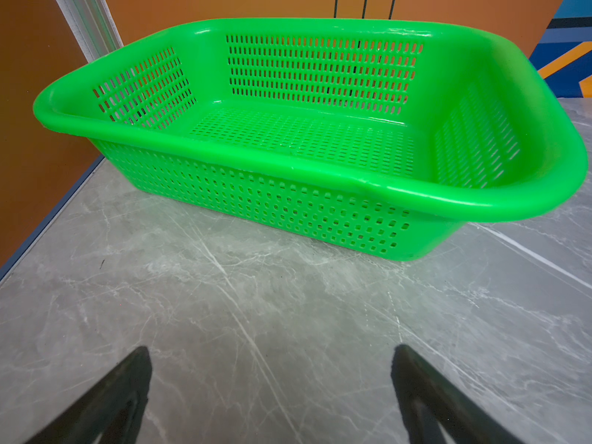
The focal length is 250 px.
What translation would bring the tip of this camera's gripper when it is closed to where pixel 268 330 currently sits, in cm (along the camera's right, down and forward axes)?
(-1.0, 2.0, 7.6)

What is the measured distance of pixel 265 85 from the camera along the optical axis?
0.345m

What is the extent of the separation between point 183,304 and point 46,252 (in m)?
0.147

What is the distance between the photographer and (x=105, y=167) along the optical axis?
0.928 feet

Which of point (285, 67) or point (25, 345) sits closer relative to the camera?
point (25, 345)

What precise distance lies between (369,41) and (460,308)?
27.0 centimetres

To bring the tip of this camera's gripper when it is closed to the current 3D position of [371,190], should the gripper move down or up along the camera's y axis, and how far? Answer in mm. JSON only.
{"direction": "up", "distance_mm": 63}

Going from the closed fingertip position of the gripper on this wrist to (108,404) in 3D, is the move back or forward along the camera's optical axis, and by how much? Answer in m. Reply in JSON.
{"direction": "back", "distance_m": 0.029}

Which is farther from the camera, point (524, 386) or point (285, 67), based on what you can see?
point (285, 67)

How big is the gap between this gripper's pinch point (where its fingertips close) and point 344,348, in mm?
85

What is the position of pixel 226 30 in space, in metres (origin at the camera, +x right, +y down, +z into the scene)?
(-0.092, -0.236, 0.316)

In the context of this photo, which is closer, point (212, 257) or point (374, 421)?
point (374, 421)

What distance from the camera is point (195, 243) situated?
0.215 meters

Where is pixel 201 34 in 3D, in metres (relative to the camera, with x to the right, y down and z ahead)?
(-0.126, -0.232, 0.314)

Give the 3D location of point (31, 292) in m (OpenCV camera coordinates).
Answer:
(-0.214, 0.053, 0.182)

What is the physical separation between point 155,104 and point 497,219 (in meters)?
0.342

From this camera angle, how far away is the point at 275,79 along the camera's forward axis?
1.106ft

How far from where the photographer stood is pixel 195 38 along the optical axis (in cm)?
31.3

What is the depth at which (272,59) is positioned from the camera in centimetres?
32.3

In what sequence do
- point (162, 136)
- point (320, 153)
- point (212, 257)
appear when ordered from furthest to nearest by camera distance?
point (320, 153)
point (212, 257)
point (162, 136)

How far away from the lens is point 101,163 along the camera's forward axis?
28.7 cm

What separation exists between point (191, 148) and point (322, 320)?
0.135 m

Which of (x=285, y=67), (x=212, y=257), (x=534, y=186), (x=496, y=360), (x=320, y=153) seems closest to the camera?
(x=534, y=186)

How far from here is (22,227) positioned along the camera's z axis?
0.239m

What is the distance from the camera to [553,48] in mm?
374

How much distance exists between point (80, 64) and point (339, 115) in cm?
37.1

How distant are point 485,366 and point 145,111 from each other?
37.6 cm
